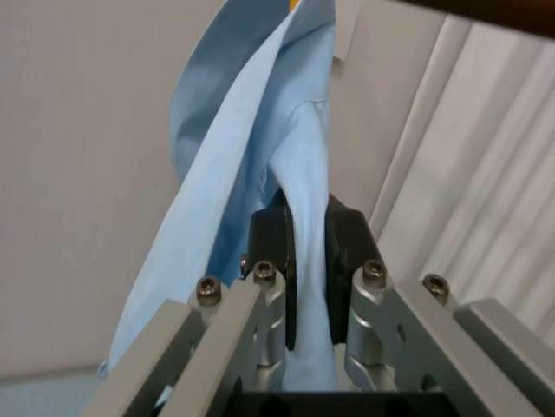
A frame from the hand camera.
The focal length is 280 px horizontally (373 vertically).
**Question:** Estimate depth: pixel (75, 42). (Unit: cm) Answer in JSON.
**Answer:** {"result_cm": 36.5}

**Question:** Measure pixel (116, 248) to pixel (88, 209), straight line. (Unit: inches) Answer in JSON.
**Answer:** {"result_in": 2.6}

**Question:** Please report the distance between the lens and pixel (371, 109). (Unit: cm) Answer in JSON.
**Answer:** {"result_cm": 60.9}

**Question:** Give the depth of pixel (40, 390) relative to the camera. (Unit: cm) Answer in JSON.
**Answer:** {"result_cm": 52.1}

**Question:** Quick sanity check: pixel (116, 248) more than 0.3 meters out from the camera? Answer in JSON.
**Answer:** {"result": true}

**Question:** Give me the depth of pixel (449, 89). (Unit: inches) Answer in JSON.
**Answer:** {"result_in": 23.1}

